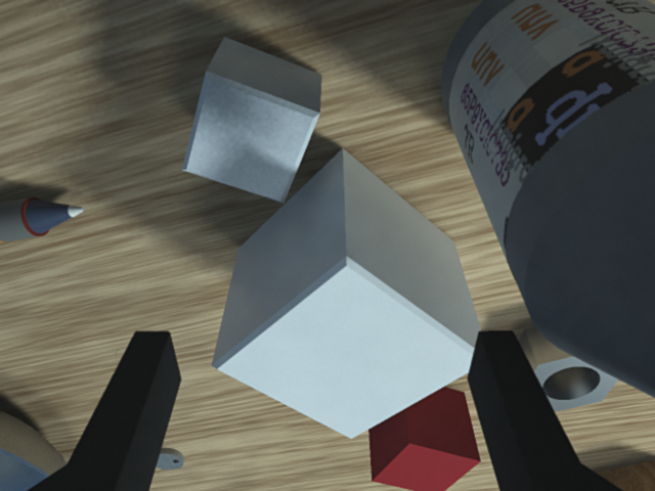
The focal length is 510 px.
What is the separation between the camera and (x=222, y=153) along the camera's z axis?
14.3 centimetres

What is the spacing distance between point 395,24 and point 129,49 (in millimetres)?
81

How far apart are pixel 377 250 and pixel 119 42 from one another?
0.10 meters

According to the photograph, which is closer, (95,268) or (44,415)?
(95,268)

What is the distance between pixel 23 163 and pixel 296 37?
0.354 feet

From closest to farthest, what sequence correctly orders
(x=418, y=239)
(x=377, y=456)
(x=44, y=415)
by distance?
(x=418, y=239)
(x=377, y=456)
(x=44, y=415)

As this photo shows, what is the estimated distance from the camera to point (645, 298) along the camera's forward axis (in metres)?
0.07

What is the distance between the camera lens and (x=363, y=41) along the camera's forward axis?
0.15 metres

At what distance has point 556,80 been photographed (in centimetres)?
9.8

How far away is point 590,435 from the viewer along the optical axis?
0.29 m

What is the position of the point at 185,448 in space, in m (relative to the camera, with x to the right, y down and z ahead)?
(-0.084, 0.120, 0.300)

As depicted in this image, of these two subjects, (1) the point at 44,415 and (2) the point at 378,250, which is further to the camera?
(1) the point at 44,415

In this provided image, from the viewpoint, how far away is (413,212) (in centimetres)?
18.7

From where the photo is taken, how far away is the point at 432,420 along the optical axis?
240mm

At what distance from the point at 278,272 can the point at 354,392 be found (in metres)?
0.05

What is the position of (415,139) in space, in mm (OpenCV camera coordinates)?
(30, -36, 174)

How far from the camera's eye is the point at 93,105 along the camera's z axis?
16.7cm
